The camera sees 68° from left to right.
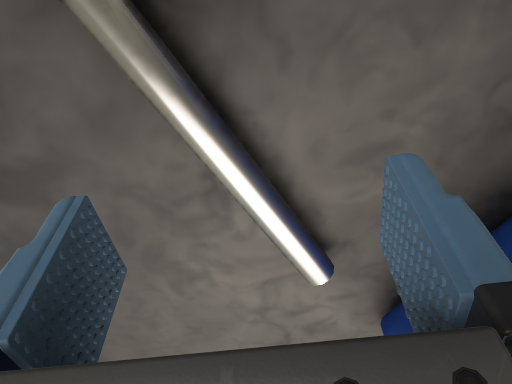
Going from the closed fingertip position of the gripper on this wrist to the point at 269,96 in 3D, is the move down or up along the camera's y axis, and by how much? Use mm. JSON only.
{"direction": "up", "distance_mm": 58}

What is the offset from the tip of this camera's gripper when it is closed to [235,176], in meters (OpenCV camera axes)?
(-0.006, -0.017, 0.062)

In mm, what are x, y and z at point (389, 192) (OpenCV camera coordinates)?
(40, 0, 115)

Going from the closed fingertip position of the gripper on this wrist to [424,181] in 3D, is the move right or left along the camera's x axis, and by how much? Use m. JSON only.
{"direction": "right", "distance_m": 0.050}

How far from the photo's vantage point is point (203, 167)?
21.9 centimetres

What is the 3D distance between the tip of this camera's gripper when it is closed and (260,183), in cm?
7.2

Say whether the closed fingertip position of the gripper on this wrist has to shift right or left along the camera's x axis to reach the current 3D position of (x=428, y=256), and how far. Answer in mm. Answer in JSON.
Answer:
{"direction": "right", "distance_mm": 45}

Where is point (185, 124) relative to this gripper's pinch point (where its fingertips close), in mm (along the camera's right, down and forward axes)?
(-27, -40, 42)

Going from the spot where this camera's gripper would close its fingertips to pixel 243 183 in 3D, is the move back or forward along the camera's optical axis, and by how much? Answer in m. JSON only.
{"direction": "forward", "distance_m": 0.065}

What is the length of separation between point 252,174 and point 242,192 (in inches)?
0.43

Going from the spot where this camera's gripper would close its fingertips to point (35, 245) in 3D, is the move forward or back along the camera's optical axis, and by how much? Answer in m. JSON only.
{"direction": "back", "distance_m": 0.026}

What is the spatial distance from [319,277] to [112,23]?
7.26 inches

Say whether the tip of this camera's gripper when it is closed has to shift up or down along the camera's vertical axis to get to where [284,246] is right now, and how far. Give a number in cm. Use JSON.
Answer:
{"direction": "down", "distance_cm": 2.3}

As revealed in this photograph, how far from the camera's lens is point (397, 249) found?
0.371 feet

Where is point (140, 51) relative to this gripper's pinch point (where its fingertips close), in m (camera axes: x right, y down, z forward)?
(-0.041, -0.066, 0.021)

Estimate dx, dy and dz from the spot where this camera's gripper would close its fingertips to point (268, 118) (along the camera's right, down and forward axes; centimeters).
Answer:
(1.1, -4.8, 6.9)

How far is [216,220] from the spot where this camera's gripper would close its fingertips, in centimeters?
11.5

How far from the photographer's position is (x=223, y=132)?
0.598ft

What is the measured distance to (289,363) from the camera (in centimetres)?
6.2
